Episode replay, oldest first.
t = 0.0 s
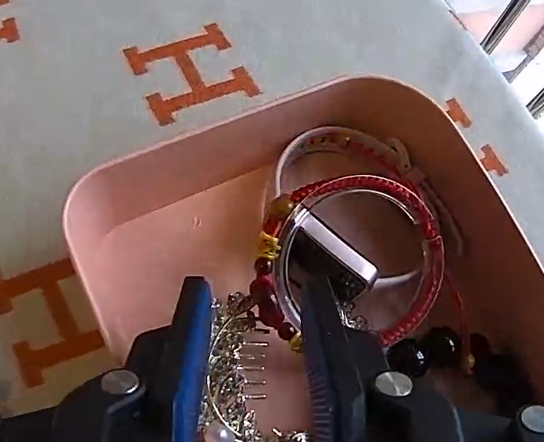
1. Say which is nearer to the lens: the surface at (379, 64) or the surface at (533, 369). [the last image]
The surface at (533, 369).
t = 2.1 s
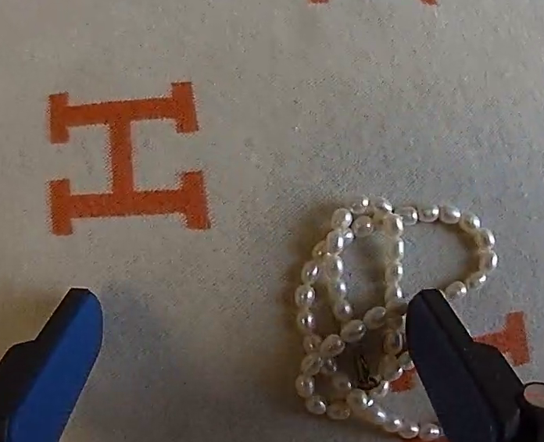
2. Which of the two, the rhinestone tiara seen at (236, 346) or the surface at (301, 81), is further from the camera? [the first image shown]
The surface at (301, 81) sits farther back.
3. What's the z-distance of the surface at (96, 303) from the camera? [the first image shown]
About 12.3 cm from the camera.
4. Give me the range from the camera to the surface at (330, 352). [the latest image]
Approximately 12.4 cm.
